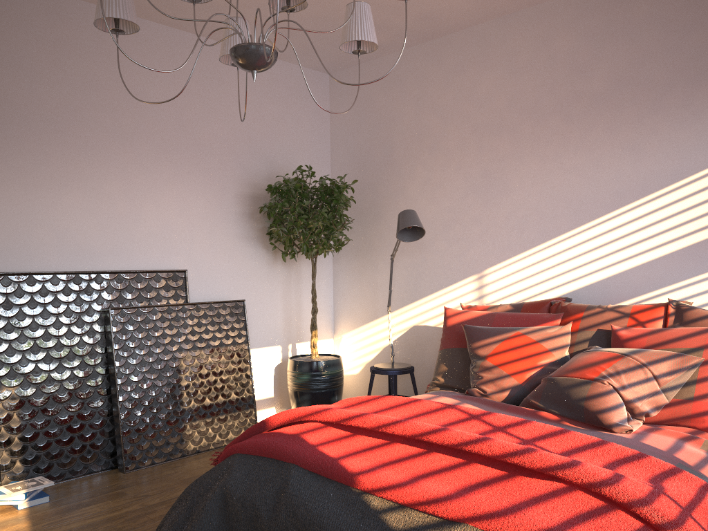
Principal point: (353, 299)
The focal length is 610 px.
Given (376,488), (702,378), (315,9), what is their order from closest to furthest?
(376,488) < (702,378) < (315,9)

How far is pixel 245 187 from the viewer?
470cm

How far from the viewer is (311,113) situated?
5.17 m

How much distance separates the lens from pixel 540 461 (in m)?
1.92

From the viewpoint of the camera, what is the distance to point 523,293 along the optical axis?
413 centimetres

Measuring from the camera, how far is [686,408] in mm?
2687

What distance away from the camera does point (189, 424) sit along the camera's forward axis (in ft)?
13.4

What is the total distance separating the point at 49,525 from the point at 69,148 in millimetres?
2179

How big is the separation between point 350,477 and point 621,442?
3.58 ft

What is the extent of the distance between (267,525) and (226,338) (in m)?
2.22

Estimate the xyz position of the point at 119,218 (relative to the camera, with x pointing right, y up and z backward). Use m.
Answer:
(-1.52, 0.52, -3.99)

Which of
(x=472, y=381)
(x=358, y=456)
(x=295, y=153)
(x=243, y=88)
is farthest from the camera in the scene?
(x=295, y=153)

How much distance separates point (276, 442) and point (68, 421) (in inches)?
70.1

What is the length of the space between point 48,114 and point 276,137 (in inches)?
68.9

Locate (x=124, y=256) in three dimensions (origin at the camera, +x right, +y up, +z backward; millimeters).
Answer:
(-1503, 278, -4016)

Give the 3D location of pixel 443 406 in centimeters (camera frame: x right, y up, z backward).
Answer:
(38, -46, -261)

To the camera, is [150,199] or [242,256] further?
[242,256]

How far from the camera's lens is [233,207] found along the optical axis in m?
4.62

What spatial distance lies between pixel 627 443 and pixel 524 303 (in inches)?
62.2

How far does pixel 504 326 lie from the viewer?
11.9ft

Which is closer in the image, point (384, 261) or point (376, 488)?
point (376, 488)

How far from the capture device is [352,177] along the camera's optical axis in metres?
5.16

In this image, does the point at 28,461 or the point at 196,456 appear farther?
the point at 196,456
